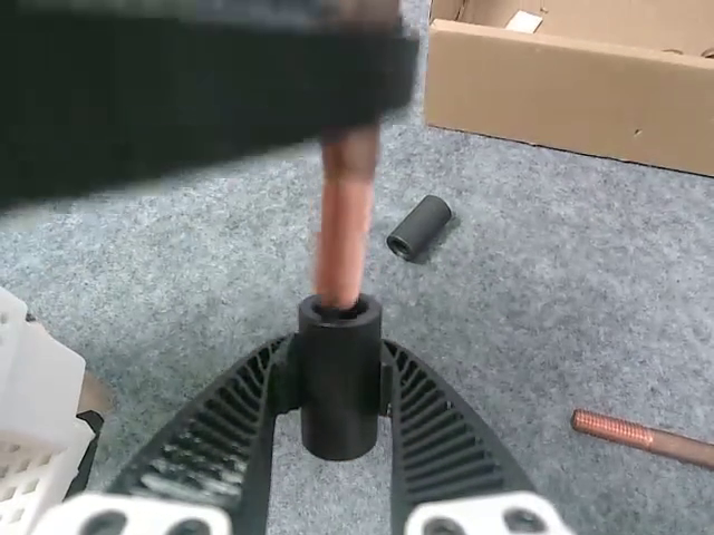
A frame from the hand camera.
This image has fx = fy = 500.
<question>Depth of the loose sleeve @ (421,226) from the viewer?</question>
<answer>Close to 25.5 cm.</answer>
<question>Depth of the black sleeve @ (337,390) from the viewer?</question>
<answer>Close to 11.0 cm.</answer>
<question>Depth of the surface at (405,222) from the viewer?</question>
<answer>Close to 25.8 cm.</answer>
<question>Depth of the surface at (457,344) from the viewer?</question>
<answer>Close to 23.9 cm.</answer>
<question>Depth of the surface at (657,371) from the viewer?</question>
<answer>Close to 22.8 cm.</answer>
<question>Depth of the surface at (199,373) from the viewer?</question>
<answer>Close to 23.7 cm.</answer>
